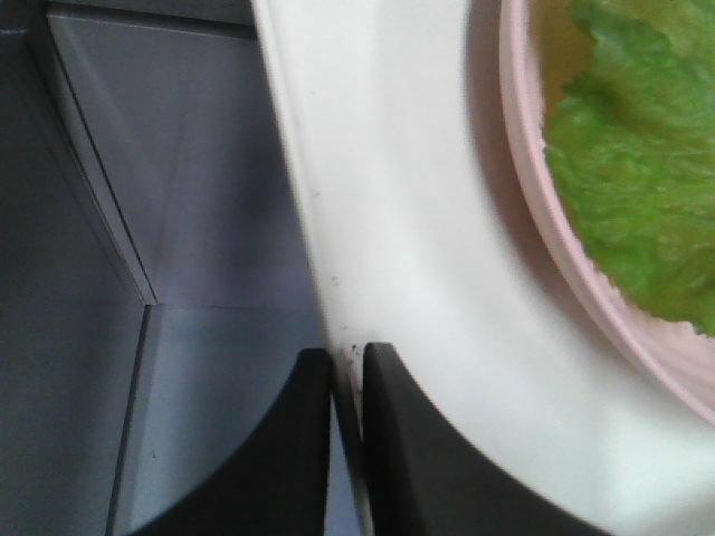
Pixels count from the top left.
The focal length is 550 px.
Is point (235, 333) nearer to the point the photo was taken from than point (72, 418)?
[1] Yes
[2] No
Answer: [2]
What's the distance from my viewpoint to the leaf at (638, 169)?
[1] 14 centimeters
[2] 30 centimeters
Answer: [1]
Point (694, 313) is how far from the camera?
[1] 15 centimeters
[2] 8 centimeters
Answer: [1]
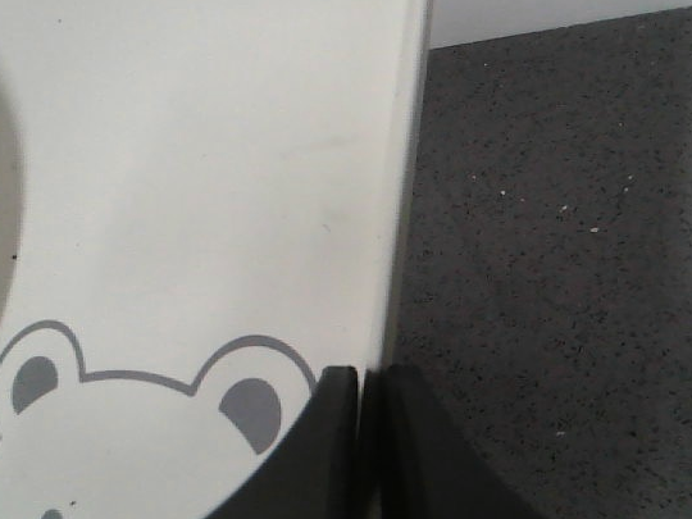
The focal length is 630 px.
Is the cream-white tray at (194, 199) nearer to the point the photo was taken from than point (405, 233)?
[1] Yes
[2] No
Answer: [2]
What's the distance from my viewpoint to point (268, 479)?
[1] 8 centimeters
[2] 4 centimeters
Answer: [1]
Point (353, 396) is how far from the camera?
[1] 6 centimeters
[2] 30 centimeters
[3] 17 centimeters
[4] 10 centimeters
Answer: [4]
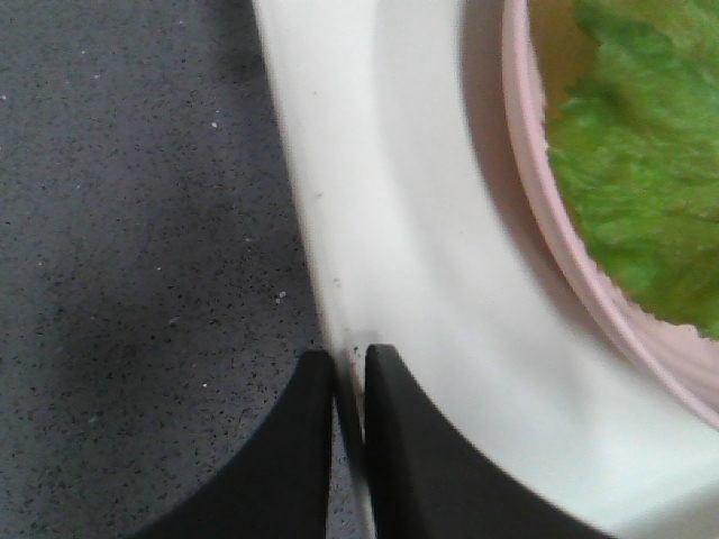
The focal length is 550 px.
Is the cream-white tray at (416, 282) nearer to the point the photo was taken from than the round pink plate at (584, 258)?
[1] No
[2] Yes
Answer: [1]
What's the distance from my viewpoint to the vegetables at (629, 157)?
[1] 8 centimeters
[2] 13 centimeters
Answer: [2]
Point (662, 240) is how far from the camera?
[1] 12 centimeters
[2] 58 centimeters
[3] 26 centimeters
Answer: [1]
